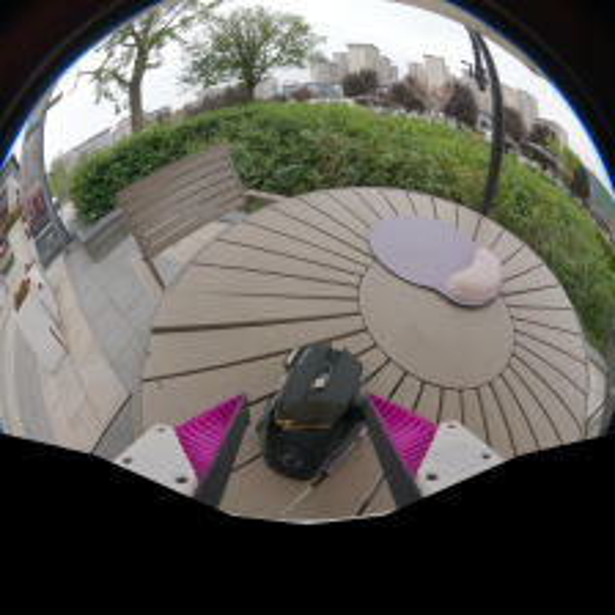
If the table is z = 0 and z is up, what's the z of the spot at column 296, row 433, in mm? Its height is 45 mm.
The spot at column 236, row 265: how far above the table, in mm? It's 0 mm up.
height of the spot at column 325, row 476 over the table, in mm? Its height is 0 mm.
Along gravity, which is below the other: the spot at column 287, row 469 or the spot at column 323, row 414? The spot at column 287, row 469 is lower.
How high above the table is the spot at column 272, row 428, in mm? Its height is 42 mm.
